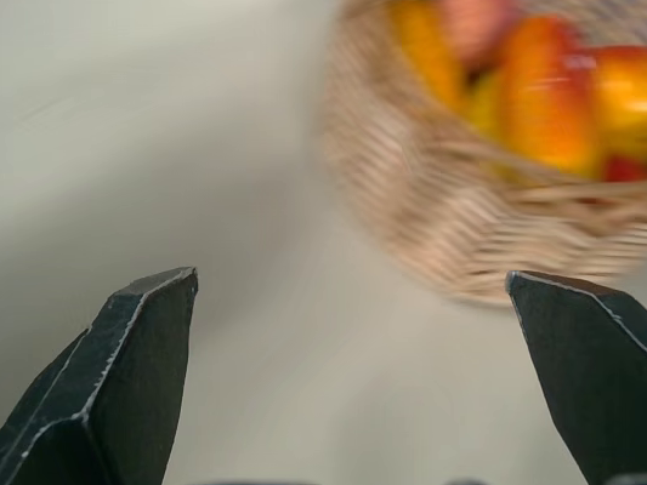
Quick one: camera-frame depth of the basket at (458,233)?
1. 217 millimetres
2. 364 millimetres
1.

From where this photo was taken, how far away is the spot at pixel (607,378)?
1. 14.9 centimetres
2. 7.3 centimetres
2.

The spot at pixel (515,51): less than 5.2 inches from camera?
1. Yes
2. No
2.

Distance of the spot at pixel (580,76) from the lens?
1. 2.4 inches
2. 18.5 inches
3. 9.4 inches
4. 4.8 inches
3.

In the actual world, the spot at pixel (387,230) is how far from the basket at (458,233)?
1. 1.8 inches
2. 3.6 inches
1.

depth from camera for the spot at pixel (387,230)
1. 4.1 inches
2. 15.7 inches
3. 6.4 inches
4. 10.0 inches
4.

